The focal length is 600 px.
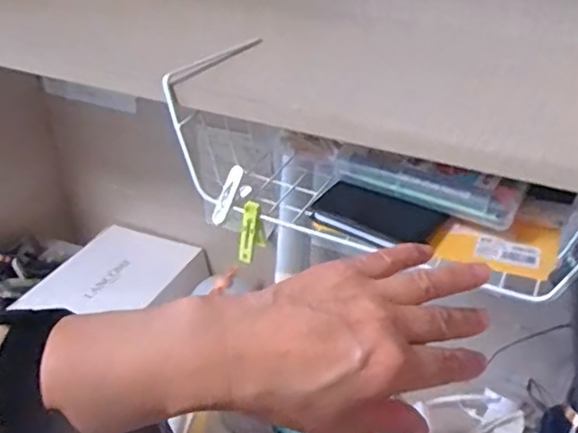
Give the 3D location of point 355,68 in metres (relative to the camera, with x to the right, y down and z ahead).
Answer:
(0.077, -0.171, 0.697)

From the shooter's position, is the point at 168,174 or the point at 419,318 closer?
the point at 419,318

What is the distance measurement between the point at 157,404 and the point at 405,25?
1.720ft

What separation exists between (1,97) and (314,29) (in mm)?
464

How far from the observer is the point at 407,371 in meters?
0.284

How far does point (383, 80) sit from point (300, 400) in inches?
19.13

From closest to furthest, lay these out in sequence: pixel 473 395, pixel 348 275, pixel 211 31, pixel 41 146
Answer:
pixel 348 275 < pixel 211 31 < pixel 473 395 < pixel 41 146

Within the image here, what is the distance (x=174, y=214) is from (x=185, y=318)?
2.474ft

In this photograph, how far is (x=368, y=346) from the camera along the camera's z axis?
0.279m

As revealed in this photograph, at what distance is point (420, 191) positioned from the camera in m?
0.493

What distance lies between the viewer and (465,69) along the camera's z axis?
0.643 meters

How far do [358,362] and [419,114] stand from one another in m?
0.453

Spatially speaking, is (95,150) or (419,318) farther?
(95,150)

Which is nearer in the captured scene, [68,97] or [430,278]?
[430,278]

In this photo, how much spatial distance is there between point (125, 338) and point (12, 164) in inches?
29.25

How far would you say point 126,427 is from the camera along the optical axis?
283mm

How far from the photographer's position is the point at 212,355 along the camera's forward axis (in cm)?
27.1

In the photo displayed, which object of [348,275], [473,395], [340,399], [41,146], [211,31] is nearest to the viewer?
[340,399]

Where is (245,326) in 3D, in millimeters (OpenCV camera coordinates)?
(-20, 51, 283)

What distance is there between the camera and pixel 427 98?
669 millimetres

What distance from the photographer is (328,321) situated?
28.4 centimetres

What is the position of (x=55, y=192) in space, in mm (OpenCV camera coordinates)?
(-369, -37, 972)

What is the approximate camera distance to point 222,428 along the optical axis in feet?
2.320
